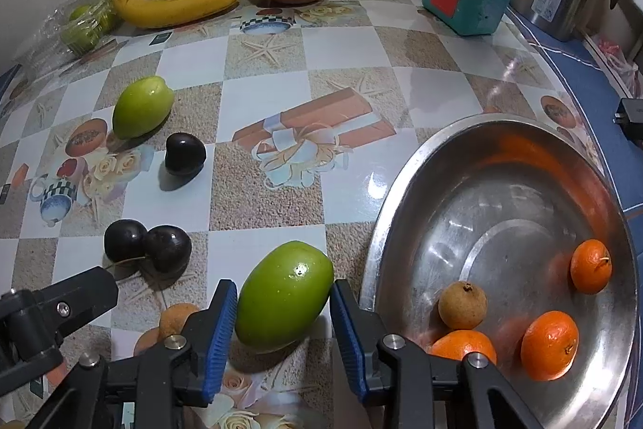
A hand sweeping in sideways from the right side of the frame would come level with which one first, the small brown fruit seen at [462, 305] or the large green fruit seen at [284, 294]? The small brown fruit
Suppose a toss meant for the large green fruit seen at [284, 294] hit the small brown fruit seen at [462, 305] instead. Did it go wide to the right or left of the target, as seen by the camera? Right
